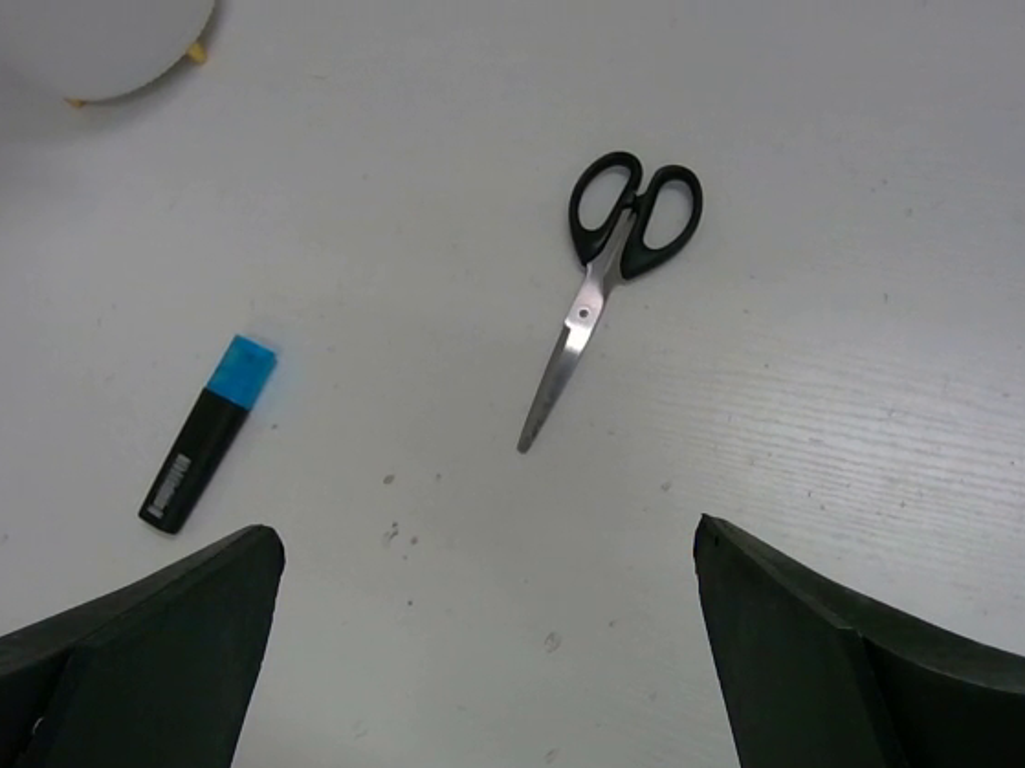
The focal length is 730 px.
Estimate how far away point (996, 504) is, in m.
0.289
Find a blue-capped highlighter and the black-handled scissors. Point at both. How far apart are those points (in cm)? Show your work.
Blue-capped highlighter: at (209, 433), depth: about 35.9 cm
Black-handled scissors: at (604, 257), depth: about 34.9 cm
Offset in the image plane: about 21.2 cm
Depth offset = 35.9 - 34.9 = 1.0 cm
Straight-line distance = sqrt(offset in the image plane^2 + depth offset^2) = sqrt(21.2^2 + 1.0^2) = 21.2 cm
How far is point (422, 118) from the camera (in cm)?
40.1
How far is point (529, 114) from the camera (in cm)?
38.6
